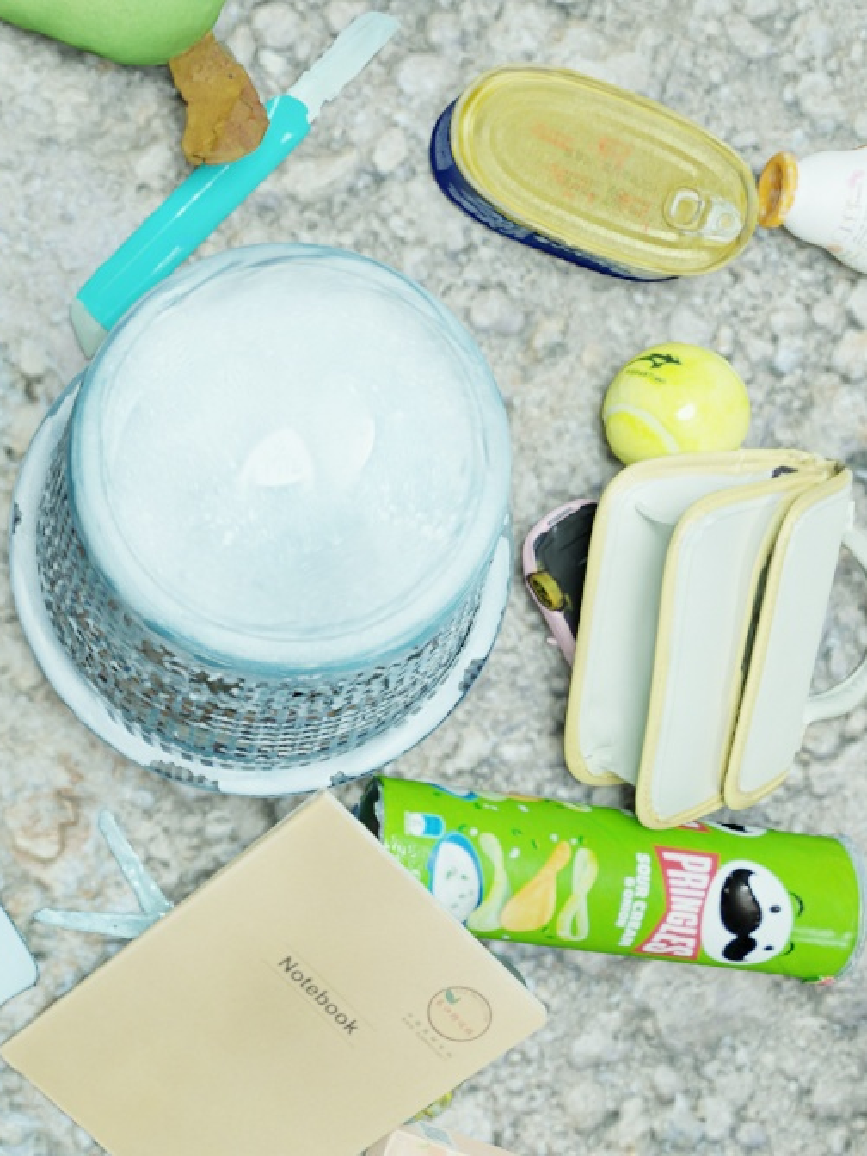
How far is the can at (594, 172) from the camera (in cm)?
72.3
